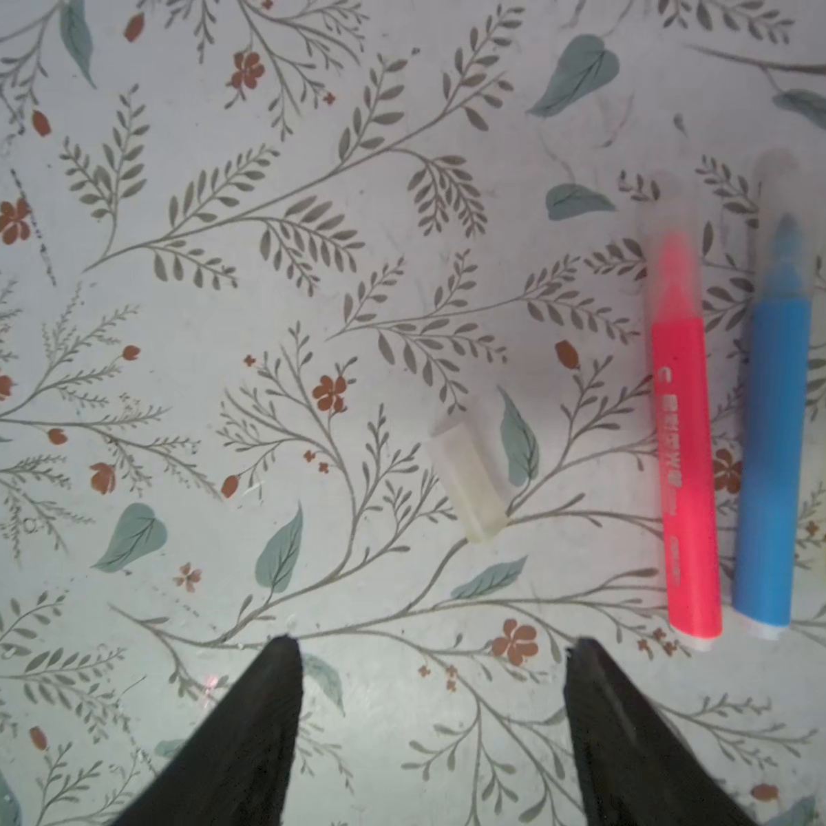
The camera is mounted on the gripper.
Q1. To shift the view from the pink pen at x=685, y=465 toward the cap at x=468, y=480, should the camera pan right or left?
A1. left

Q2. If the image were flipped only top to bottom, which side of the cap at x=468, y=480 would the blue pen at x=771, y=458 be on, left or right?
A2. right

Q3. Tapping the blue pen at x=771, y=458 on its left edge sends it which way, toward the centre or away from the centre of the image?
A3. away from the centre

